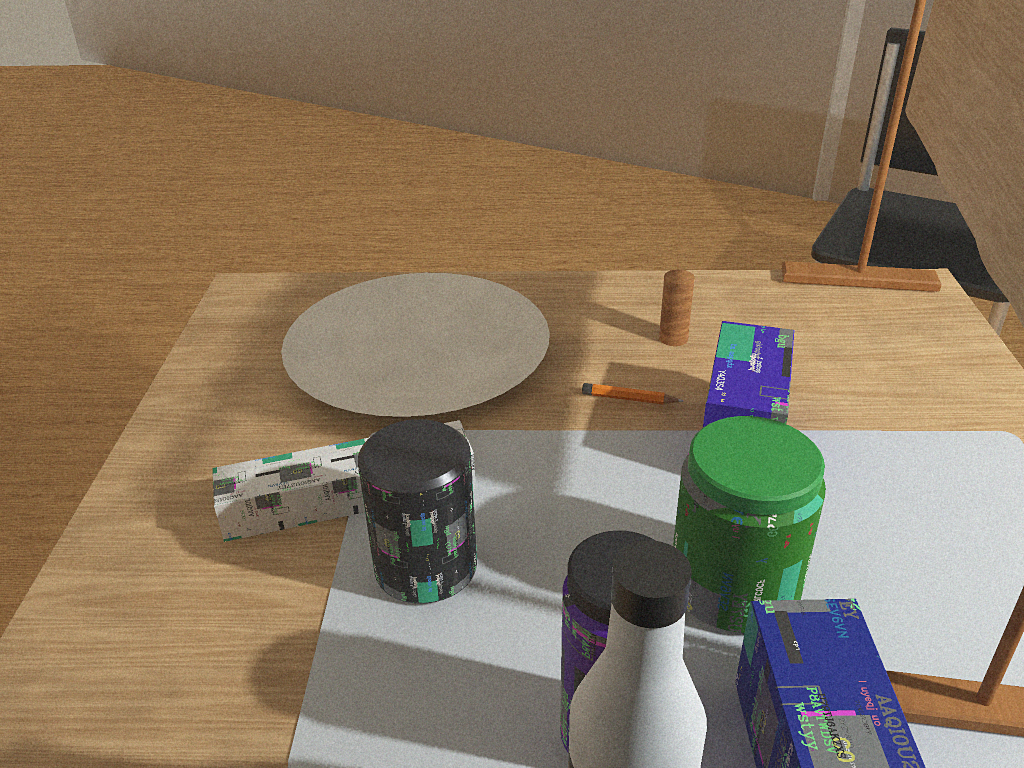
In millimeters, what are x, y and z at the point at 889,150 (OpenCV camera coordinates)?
(372, -230, 912)

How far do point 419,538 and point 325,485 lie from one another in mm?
123

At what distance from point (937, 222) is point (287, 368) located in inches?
72.46

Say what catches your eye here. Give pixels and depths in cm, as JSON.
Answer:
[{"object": "cylinder", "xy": [676, 307], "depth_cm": 88.0}, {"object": "plate", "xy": [415, 344], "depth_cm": 90.7}]

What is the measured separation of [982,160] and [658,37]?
118.33 inches

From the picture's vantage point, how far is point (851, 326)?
3.046 feet

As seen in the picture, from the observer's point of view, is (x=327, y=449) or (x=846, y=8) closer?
(x=327, y=449)

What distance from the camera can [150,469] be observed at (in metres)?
0.77

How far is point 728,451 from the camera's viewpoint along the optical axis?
1.906ft

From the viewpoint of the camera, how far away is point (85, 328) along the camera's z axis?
108.54 inches

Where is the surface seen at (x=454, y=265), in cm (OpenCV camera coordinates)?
(-18.9, -38.9, 303.7)

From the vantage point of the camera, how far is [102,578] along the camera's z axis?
66.9 centimetres

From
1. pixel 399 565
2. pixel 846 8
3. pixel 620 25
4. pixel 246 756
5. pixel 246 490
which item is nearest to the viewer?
pixel 246 756

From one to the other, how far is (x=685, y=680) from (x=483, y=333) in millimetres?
572

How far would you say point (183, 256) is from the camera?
312.8cm

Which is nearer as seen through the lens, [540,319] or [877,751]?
[877,751]

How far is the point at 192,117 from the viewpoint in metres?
4.27

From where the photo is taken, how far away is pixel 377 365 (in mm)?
878
